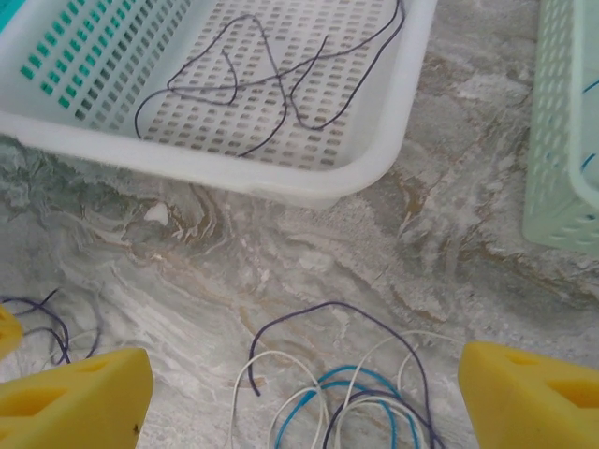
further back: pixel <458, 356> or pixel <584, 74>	pixel <584, 74>
